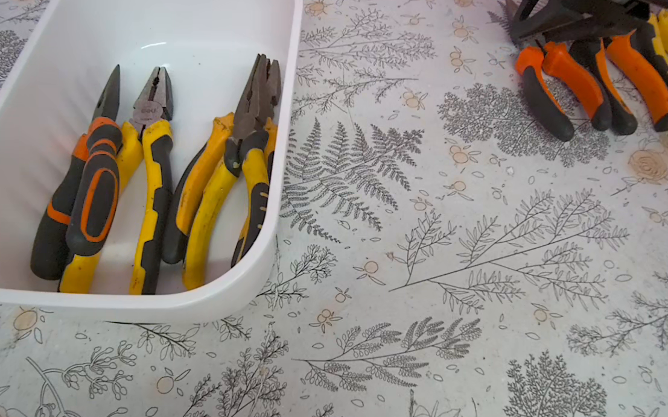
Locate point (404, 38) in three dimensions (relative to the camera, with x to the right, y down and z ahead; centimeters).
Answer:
(6.1, -13.5, 34.9)

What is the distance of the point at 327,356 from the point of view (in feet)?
0.737

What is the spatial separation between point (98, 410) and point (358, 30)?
0.317 meters

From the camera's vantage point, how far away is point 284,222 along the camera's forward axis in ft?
0.875

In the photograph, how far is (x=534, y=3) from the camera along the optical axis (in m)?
0.312

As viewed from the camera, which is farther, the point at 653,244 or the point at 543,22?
the point at 543,22

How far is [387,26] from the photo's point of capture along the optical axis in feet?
1.174

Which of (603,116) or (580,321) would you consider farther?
(603,116)

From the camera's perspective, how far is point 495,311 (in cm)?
23.3

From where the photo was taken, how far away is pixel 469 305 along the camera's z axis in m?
0.235

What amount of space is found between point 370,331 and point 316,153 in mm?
124

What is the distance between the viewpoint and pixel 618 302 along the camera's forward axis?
0.760ft

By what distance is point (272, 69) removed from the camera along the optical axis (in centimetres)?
30.7

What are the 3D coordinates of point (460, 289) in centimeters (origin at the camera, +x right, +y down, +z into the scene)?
(7.7, 4.6, 24.0)

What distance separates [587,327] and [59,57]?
367mm

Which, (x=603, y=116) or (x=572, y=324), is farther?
(x=603, y=116)

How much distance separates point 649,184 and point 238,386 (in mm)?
295
